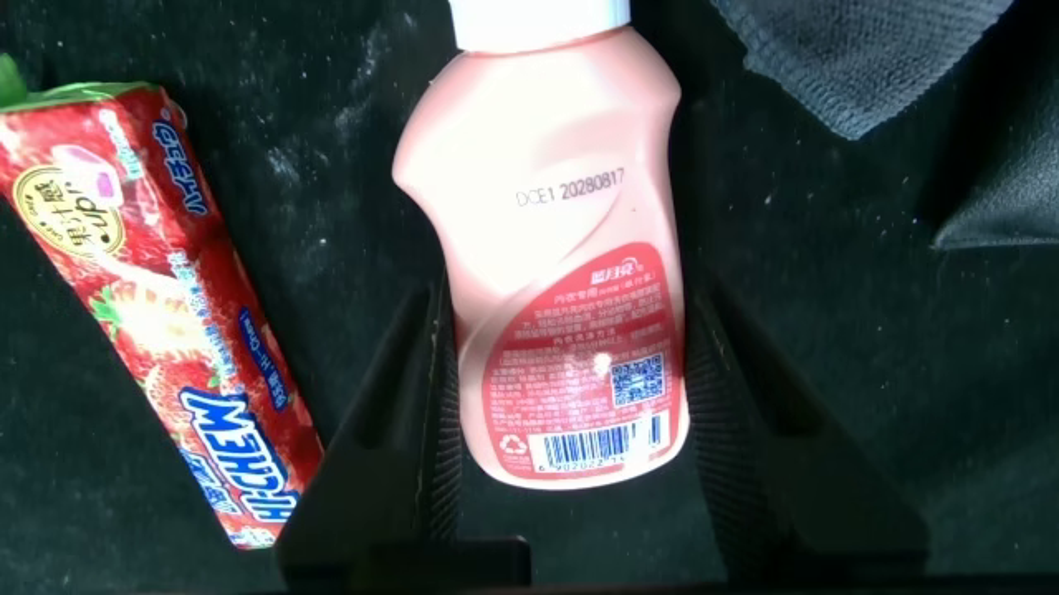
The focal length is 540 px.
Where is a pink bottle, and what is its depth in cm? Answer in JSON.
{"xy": [531, 167], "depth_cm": 8.5}
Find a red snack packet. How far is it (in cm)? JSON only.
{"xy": [105, 189], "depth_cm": 9.6}
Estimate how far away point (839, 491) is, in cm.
6.9
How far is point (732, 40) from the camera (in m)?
0.103
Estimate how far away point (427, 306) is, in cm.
10.4
